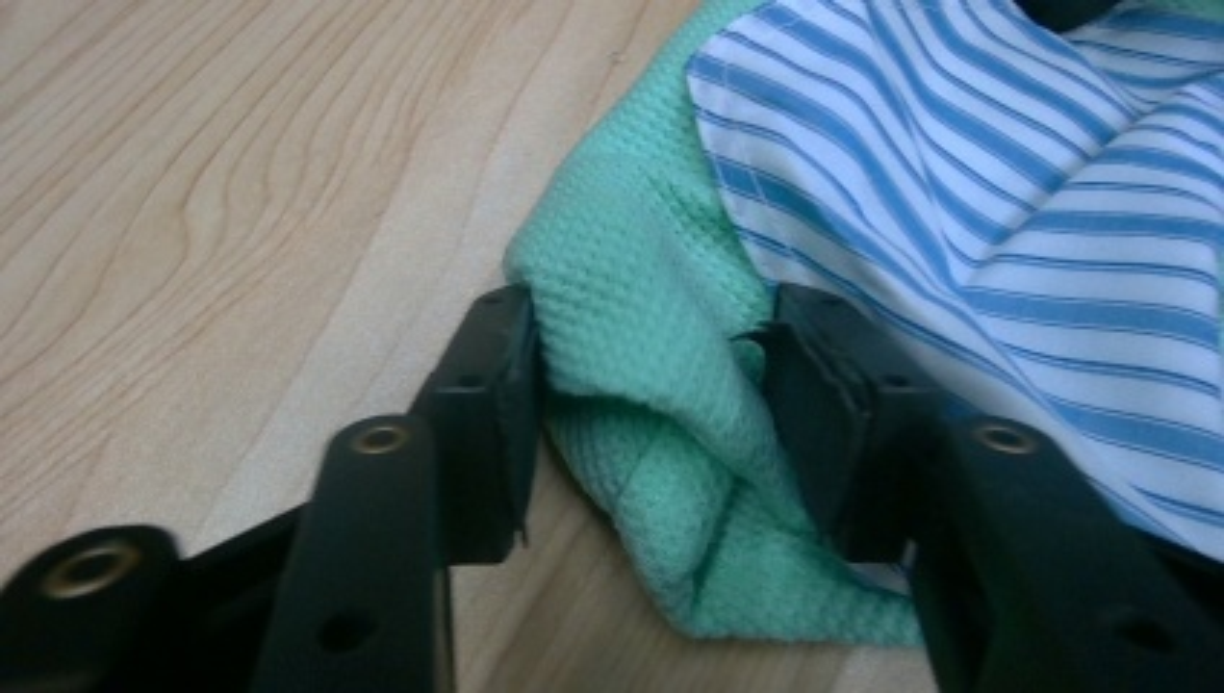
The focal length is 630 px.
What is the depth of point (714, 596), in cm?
8.6
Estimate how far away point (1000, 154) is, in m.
0.122
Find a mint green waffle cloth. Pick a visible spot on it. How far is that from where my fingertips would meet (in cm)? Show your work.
Where the fingertips would meet: at (668, 358), depth: about 11.2 cm
Mint green waffle cloth: at (627, 255), depth: about 9.5 cm
Forward = object depth - fingertip depth = 9.5 - 11.2 = -1.7 cm
Right of the fingertips: about -0.8 cm
Down from the fingertips: about -1.6 cm
Distance = sqrt(forward^2 + right^2 + down^2) = sqrt((-1.7)^2 + (-0.8)^2 + (-1.6)^2) = 2.5 cm
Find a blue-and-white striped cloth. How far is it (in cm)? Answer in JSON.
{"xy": [965, 160], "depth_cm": 12.1}
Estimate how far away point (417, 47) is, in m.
0.139
